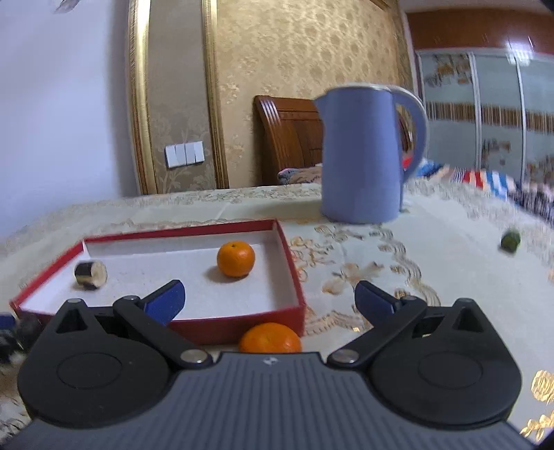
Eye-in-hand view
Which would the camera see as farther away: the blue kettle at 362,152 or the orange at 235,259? the blue kettle
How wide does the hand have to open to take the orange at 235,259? 4.3 centimetres
